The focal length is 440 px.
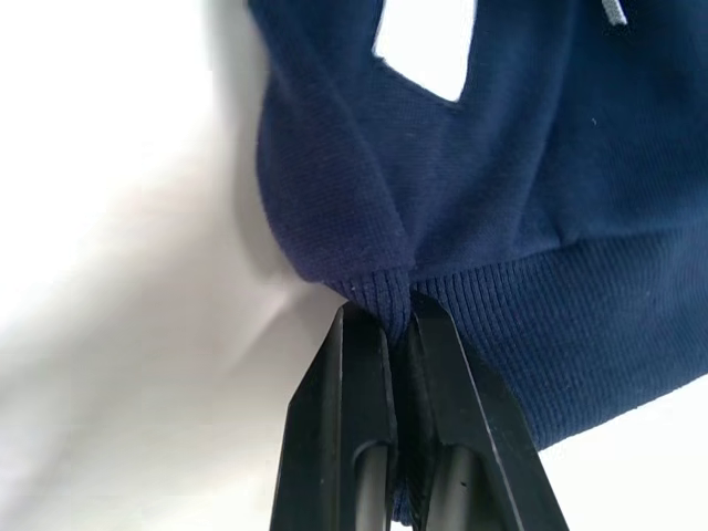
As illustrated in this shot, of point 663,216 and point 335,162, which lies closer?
point 335,162

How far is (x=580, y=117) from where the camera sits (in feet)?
0.36

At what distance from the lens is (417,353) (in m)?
0.07

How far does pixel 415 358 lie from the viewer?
0.07 m

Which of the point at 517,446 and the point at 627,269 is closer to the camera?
the point at 517,446

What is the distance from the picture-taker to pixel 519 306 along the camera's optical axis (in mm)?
98

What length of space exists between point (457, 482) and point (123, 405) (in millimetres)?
67

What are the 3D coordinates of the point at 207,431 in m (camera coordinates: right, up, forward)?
(-0.030, -0.036, 0.092)

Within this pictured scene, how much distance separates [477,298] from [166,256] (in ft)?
0.22

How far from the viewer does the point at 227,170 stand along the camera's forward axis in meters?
0.09

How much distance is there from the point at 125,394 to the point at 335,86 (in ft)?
0.24

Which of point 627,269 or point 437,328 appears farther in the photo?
point 627,269

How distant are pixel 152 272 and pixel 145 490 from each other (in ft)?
0.15

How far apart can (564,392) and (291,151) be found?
79mm

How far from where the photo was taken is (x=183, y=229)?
0.298 feet

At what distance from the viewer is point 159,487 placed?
9.0 centimetres

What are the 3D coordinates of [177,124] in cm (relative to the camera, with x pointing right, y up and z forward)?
(-3.6, 2.9, 9.0)

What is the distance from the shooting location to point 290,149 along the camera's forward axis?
0.258 ft

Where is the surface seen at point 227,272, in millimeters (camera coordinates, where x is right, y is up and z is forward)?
(-26, -2, 94)

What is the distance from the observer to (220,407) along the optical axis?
0.305 feet

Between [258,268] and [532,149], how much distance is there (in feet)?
0.23
